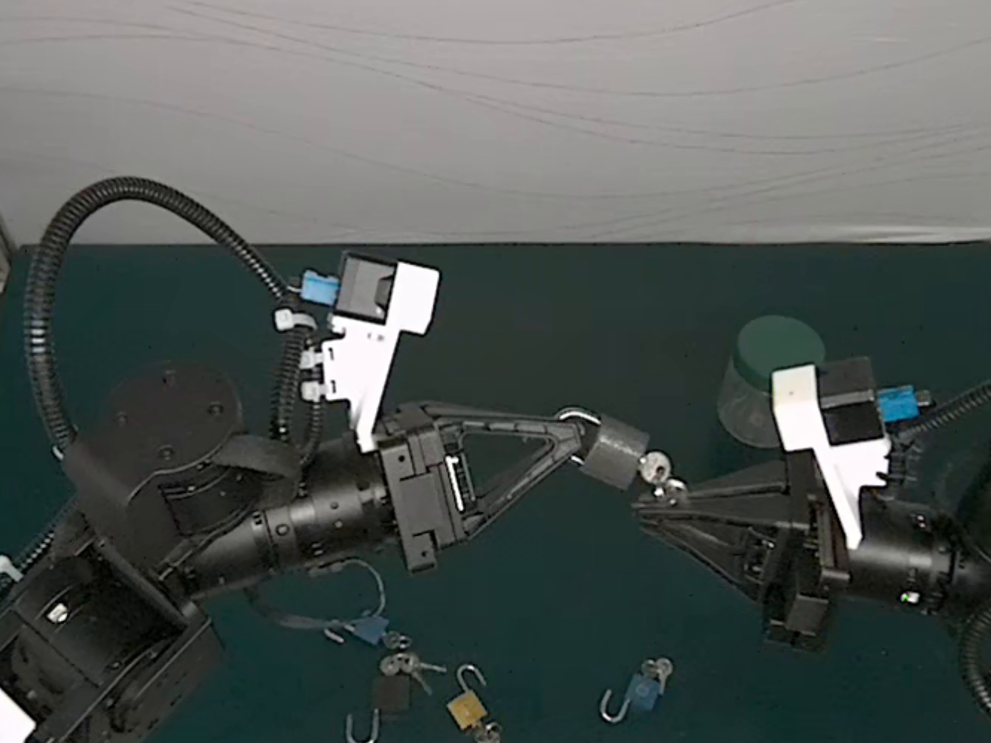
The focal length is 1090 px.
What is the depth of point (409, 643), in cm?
93.5
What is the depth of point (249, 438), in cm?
43.7
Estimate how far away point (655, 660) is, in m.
0.925
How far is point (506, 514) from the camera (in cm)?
52.9
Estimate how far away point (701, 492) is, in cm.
57.5
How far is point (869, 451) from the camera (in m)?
0.514
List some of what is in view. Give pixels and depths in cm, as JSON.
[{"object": "brass padlock with keys", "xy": [467, 712], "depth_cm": 89.2}, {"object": "small blue padlock", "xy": [371, 629], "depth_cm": 94.0}, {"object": "blue padlock with keys", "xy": [645, 688], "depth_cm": 90.3}]
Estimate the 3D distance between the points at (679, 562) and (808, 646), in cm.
7.7
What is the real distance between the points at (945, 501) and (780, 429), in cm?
10.5
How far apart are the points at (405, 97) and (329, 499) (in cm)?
69.0
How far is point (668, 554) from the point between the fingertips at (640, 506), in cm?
2.9
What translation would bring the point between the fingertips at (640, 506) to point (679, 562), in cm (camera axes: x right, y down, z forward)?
2.0, 2.9, -0.4
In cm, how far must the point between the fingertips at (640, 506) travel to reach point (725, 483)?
4.7
